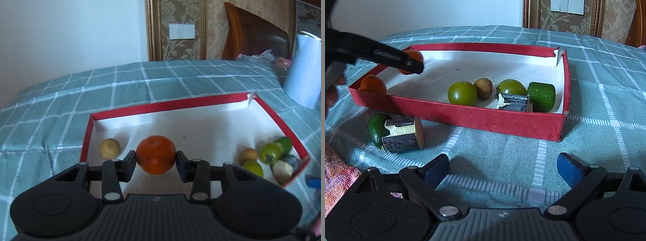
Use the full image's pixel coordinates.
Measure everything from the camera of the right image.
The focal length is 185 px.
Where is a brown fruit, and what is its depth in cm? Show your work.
Pixel: (483, 88)
Endpoints: (481, 78), (487, 99)
Size in pixels = √((487 − 481)² + (99 − 78)²) = 22 px
Real size ≈ 2.8 cm
Depth = focal length × real size / size in pixels = 185 × 2.8 / 22 = 23.5 cm
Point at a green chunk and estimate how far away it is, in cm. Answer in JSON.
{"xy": [541, 96], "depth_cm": 19.6}
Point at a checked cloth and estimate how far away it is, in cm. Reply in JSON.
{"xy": [616, 133], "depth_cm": 18.5}
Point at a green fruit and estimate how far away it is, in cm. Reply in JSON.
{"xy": [376, 128], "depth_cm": 16.1}
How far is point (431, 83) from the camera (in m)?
0.27
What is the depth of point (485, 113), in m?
0.17
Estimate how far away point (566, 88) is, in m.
0.21
